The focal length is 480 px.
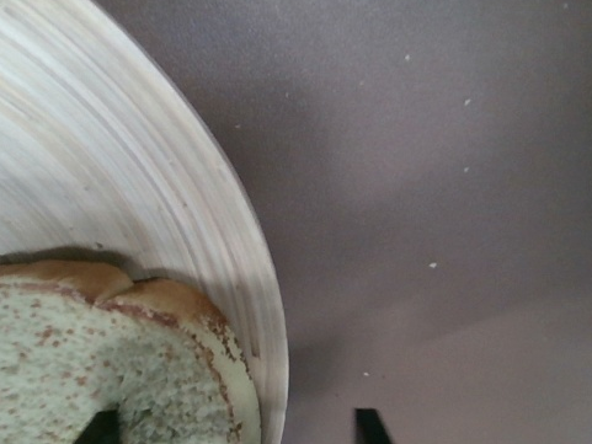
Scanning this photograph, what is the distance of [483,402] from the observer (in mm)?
220

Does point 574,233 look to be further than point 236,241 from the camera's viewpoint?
Yes

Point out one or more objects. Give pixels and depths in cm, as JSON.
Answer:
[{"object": "plate", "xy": [57, 139], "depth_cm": 13.2}, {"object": "bread", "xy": [20, 385], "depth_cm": 14.4}]

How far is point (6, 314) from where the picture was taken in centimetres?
13.7

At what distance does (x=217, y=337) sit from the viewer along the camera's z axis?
138 mm

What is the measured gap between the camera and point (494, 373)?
0.707 feet

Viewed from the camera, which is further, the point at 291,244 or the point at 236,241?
the point at 291,244

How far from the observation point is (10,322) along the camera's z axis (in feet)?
0.45

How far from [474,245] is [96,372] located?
0.483 feet

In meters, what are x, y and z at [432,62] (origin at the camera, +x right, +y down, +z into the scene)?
(0.047, -0.055, 0.169)

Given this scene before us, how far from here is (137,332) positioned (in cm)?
13.5

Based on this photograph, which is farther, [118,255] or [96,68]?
[118,255]

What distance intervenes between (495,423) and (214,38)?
0.21 m

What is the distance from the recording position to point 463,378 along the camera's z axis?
0.703ft

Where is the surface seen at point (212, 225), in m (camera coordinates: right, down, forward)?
(-0.024, 0.001, 0.133)

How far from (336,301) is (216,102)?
91 millimetres

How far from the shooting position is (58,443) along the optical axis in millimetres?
149
